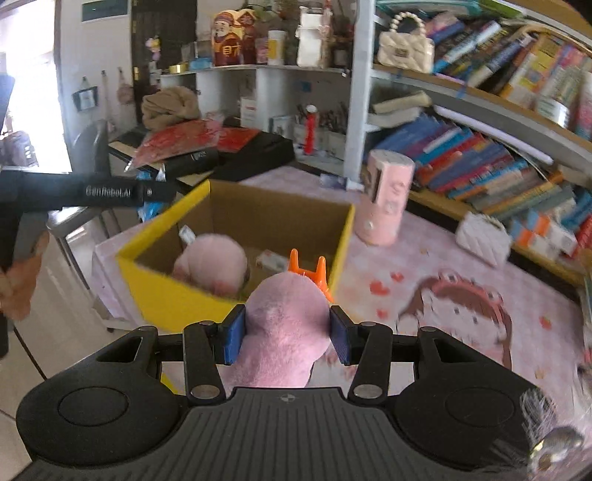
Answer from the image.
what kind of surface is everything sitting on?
it's a table with a pale pink checked cover that has hearts and a cartoon girl on it.

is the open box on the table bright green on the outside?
no, it's yellow

Where along the depth axis is the small white packet @ (272, 259), counting from the camera in inches?
16.9

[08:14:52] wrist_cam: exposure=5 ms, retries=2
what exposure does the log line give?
5 ms

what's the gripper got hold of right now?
it's holding a soft pink plush thing with orange bits on top.

Find out if the pink plush slipper @ (285, 333) is farther than 10 inches from the camera
Nope.

